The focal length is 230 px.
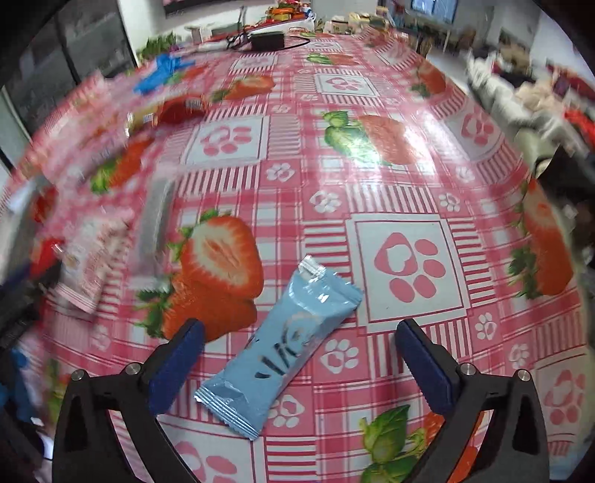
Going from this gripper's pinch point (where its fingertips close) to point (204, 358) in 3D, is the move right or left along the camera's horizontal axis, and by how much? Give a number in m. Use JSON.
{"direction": "left", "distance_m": 0.051}

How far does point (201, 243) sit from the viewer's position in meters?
0.132

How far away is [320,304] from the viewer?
0.353 ft

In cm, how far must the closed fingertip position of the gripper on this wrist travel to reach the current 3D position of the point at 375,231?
6.8

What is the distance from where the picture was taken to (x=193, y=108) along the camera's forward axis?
180 mm

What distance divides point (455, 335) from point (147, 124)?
0.349 meters

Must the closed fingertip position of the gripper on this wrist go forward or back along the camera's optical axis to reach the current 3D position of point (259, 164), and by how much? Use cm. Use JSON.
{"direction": "forward", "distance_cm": 3.0}

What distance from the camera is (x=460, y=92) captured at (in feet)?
0.507

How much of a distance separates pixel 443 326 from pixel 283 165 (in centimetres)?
15.1

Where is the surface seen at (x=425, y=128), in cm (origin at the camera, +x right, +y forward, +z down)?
(12.6, 18.2, -12.6)

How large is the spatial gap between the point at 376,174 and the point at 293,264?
92mm

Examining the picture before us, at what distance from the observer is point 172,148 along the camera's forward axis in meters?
0.173

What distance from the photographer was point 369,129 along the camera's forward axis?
0.588 feet

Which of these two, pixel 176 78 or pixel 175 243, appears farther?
pixel 176 78

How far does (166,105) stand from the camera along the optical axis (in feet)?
0.557

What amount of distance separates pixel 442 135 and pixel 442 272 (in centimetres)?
15.0

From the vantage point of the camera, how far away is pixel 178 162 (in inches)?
6.43

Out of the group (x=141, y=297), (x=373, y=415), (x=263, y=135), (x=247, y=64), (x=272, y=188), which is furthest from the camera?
(x=247, y=64)

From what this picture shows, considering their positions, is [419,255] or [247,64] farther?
[247,64]

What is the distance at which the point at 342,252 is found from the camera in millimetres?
130

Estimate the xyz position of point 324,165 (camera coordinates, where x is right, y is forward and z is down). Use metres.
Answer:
(0.018, 0.158, -0.064)

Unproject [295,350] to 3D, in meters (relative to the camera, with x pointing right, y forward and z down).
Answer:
(-0.002, 0.095, 0.043)

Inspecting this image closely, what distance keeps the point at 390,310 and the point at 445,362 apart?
50 mm

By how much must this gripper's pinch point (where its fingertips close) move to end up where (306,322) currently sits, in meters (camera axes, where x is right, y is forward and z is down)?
(0.002, -0.027, -0.005)

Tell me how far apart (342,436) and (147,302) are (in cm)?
13.3

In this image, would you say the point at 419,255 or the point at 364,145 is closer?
the point at 419,255

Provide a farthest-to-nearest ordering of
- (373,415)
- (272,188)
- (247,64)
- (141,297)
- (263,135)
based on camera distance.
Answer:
1. (247,64)
2. (263,135)
3. (272,188)
4. (141,297)
5. (373,415)
